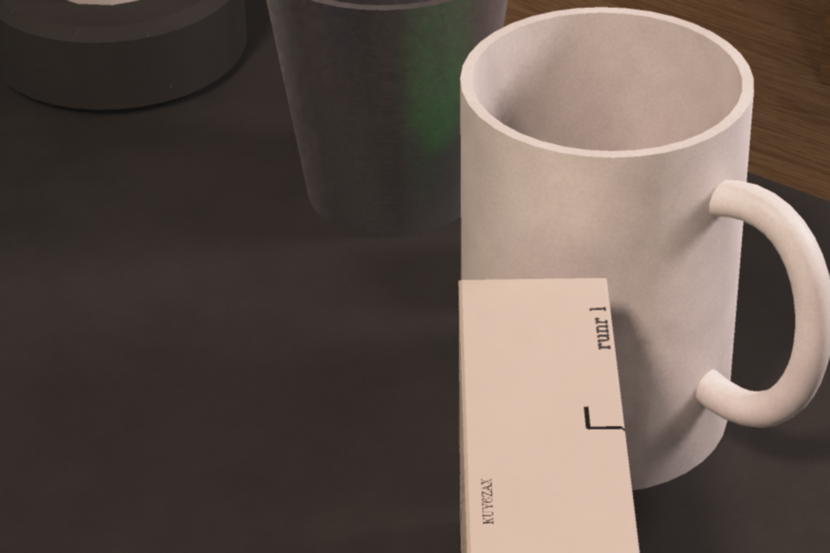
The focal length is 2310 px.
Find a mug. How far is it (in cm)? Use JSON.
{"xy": [637, 212], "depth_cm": 59.3}
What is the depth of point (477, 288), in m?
0.587
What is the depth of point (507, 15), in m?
2.729
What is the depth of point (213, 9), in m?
0.813
